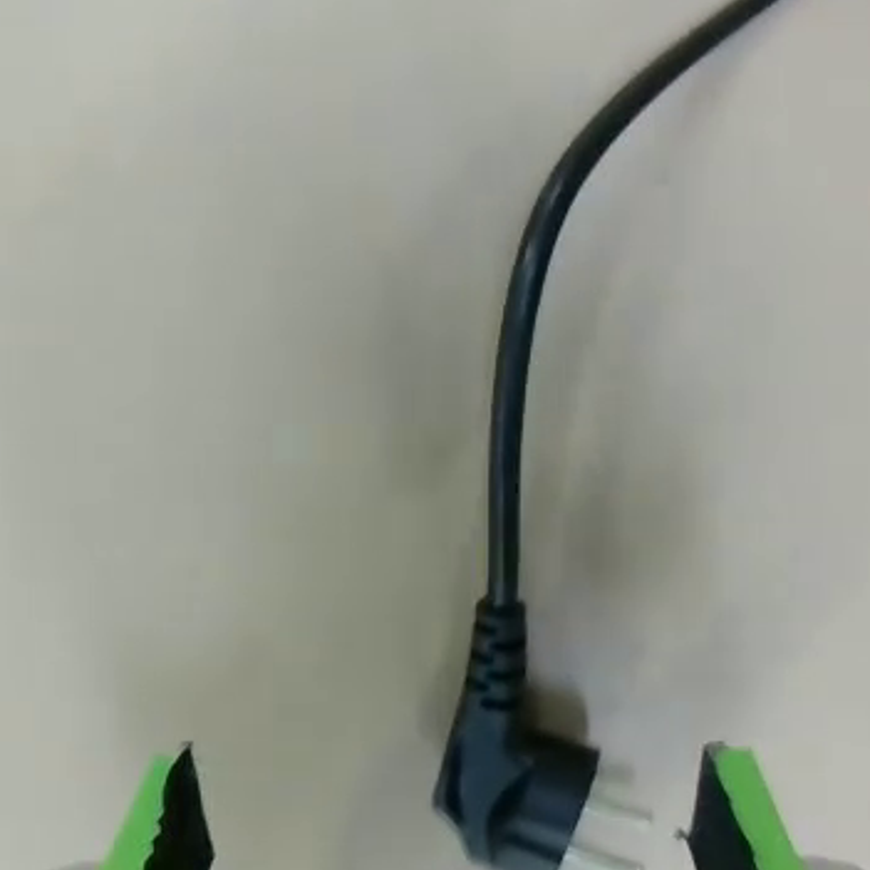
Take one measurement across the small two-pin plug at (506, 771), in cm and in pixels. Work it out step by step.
True span ≈ 3.3 cm
Edge pixels: (439, 812), (560, 739)
Span in the image = √((560 - 439)² + (812 - 739)²) = 141 px
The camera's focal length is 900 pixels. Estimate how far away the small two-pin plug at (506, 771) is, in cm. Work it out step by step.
Depth = focal length × true span / span in the image = 900 × 3.3 / 141 = 21.1 cm
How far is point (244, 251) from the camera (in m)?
0.193
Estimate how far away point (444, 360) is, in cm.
19.8
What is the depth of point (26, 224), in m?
0.191
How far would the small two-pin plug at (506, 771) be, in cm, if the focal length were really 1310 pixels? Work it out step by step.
Depth = focal length × true span / span in the image = 1310 × 3.3 / 141 = 30.7 cm
